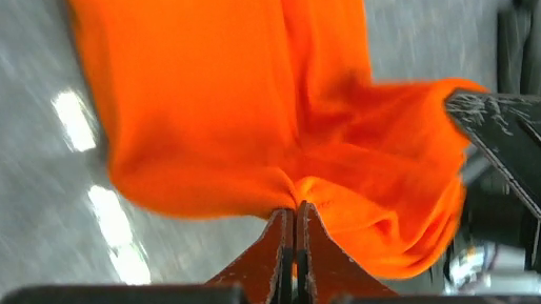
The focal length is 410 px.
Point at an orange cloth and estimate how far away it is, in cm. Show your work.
Location: (218, 19)
Endpoints: (93, 93), (449, 93)
Apparent size = 449 - 93 = 356 px
Physical size ≈ 17.9 cm
Depth = focal length × physical size / apparent size = 410 × 17.9 / 356 = 20.6 cm
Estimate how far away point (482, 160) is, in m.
0.483
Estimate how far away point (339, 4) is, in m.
0.269
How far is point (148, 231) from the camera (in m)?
0.209
